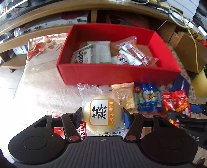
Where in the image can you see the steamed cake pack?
(102, 113)

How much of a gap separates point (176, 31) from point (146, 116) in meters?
0.502

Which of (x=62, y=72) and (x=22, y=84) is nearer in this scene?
(x=62, y=72)

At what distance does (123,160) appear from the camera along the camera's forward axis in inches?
1.58

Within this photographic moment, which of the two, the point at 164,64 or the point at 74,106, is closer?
the point at 74,106

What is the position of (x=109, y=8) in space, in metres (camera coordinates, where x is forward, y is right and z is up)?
(0.241, 0.020, 0.259)

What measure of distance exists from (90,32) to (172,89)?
29.6 centimetres

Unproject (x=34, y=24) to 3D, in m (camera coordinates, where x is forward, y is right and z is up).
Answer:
(0.274, -0.301, 0.276)

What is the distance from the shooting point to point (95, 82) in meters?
0.205

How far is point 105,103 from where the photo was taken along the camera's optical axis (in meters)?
0.119

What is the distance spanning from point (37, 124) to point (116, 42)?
276 mm

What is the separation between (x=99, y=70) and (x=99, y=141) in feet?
0.429

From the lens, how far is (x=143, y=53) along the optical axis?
286 millimetres

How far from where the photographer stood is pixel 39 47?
27.4 cm

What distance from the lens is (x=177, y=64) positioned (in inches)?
7.29

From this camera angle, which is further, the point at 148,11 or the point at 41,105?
the point at 148,11

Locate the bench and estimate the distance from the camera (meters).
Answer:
[38,90], 0.195 meters

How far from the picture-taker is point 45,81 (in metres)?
0.209

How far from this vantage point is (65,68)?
161mm
